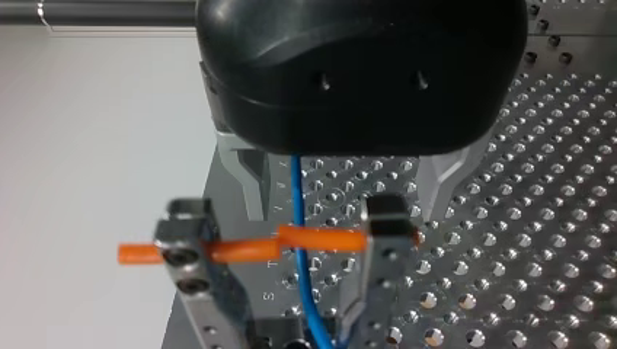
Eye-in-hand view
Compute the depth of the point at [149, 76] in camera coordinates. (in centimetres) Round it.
About 42 centimetres from the camera.
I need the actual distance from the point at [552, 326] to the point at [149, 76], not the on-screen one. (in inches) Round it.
It's about 15 inches.
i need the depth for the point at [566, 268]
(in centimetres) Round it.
Looks like 25 centimetres.
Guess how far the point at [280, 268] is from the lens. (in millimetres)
It's 244 millimetres away.
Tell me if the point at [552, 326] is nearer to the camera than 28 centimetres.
Yes
